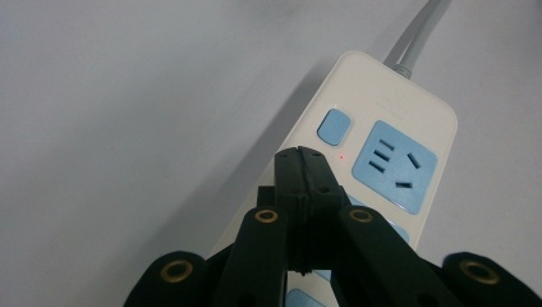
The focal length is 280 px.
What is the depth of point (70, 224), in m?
0.121
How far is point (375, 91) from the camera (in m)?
0.139
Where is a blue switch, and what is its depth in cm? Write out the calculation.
Pixel: (332, 125)
Opposite edges: (322, 120), (344, 134)
Apparent span = √((344 − 322)² + (134 − 120)²) = 26 px
True span ≈ 1.2 cm
Distance from the camera = focal length × true span ÷ apparent span = 280 × 1.2 ÷ 26 = 12.9 cm
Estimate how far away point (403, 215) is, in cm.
11.8
